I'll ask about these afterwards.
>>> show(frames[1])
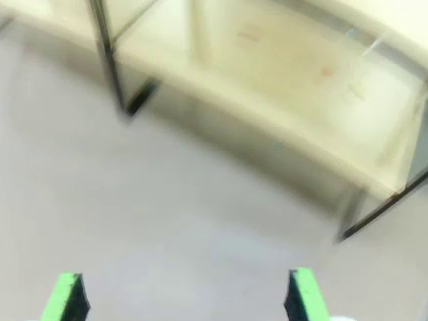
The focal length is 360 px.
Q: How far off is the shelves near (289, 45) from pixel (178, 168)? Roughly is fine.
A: 249 millimetres
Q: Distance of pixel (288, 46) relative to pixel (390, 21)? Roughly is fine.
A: 231 millimetres
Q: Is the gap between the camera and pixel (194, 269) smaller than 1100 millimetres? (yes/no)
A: yes
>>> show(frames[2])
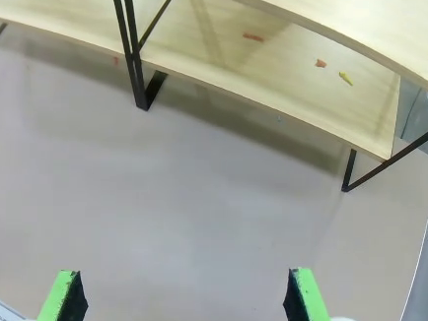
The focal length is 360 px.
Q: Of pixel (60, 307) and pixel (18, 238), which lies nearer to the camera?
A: pixel (60, 307)
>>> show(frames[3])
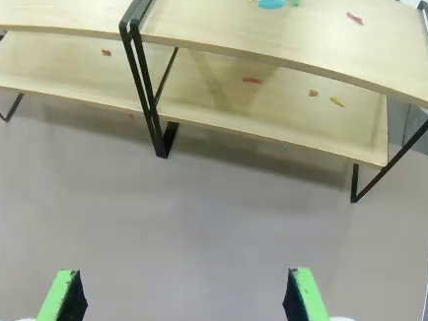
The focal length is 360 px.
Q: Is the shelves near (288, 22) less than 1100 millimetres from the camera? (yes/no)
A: yes
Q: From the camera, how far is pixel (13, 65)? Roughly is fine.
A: 635 millimetres
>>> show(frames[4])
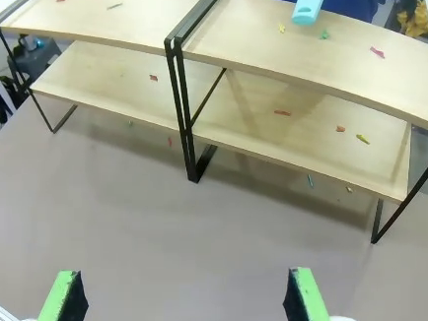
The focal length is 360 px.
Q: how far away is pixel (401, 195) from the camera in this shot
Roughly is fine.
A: 544 millimetres
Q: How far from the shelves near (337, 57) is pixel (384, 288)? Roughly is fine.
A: 445 millimetres
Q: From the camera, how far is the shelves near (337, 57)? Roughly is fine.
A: 472 millimetres
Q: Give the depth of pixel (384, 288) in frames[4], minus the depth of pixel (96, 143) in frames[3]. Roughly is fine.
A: -128 millimetres
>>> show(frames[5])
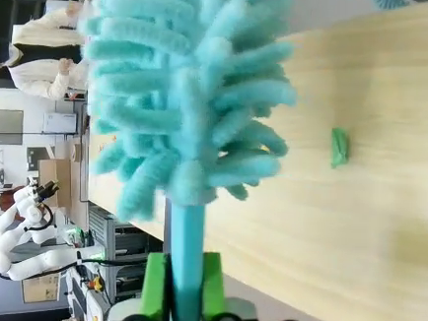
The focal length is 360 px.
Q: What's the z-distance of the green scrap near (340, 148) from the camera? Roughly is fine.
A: 213 millimetres
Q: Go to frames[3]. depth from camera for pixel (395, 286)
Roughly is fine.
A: 618 millimetres
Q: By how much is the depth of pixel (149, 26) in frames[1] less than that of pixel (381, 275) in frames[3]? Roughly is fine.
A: 173 millimetres
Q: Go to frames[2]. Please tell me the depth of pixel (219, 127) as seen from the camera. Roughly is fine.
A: 650 millimetres
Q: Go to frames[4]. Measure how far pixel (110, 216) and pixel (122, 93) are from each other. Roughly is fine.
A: 261 millimetres
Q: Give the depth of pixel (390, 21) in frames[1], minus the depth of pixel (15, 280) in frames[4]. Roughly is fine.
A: -406 millimetres
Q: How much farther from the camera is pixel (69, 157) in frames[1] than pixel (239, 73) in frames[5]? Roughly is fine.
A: 442 millimetres
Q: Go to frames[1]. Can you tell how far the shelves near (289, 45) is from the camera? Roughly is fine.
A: 457 millimetres
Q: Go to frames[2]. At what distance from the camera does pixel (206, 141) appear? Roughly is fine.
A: 638 millimetres
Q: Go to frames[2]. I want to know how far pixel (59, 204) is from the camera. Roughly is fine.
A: 576 millimetres
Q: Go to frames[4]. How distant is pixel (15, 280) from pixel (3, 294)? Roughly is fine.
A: 43 millimetres
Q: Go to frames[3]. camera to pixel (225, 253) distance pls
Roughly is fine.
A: 646 millimetres
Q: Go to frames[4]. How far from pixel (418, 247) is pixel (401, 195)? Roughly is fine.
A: 202 millimetres
